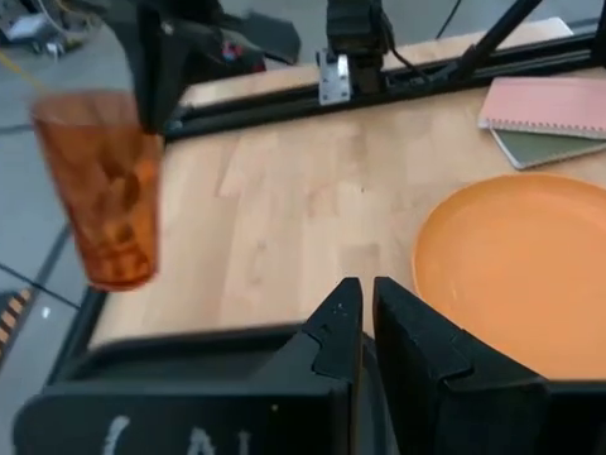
Relative to the plate at 552,269, the gripper is on the left.
Considering only the image's vertical axis, the way the plate at 552,269 lies from the cup is down.
the plate at 552,269 is the destination; in depth from the camera, the cup goes farther
The gripper lines up with the cup by moving to the left.
